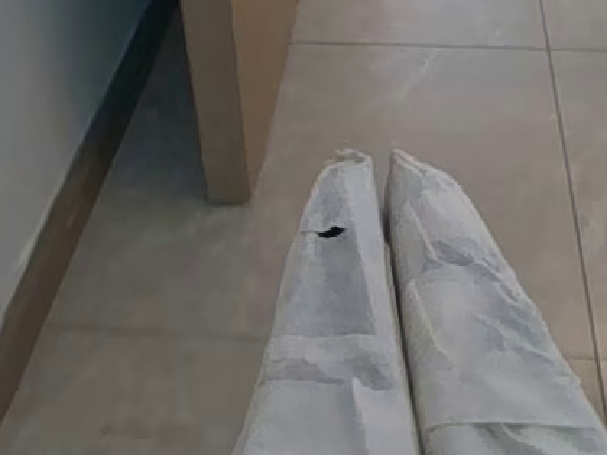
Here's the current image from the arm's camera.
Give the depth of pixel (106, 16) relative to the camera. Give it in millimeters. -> 1243 mm
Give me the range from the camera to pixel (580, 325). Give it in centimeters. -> 101.0 cm
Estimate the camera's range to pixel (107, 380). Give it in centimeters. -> 97.4 cm
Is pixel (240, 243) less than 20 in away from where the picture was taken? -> no
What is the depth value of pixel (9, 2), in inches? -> 36.9 in
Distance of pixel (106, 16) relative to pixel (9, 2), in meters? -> 0.311 m
